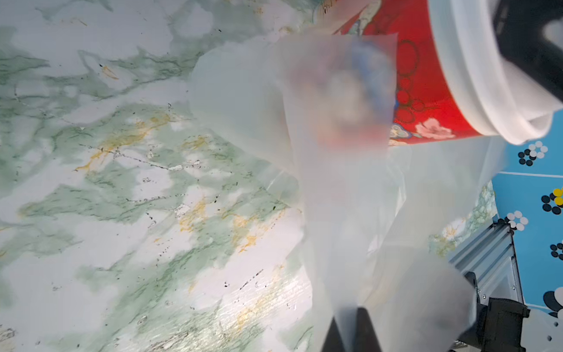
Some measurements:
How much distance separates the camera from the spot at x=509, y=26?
7.8 cm
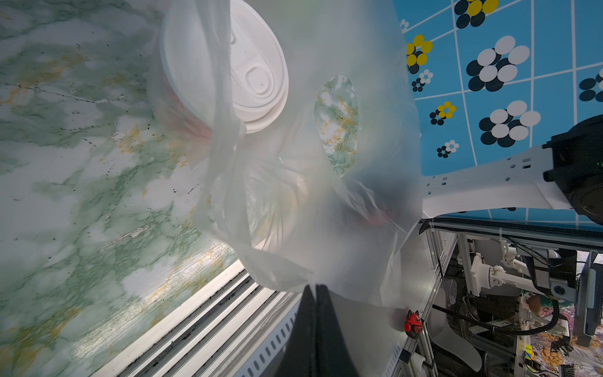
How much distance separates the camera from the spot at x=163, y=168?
26.1 cm
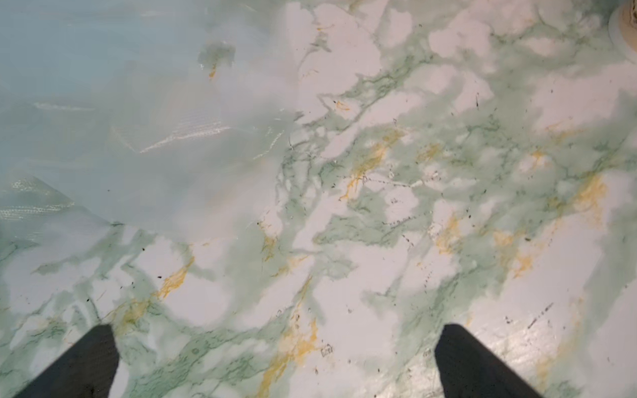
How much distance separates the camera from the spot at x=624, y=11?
32.1 cm
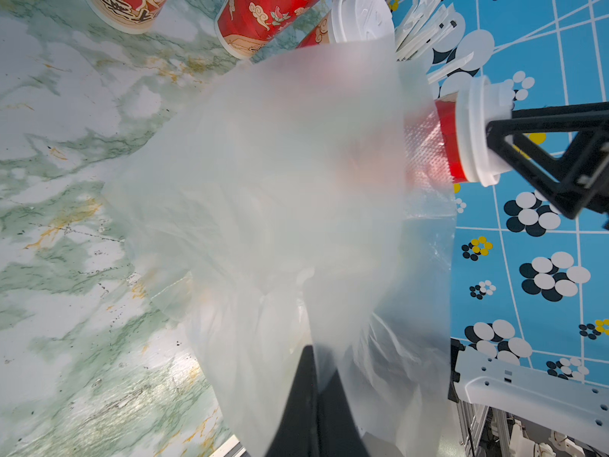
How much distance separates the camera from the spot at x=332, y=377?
7.8 cm
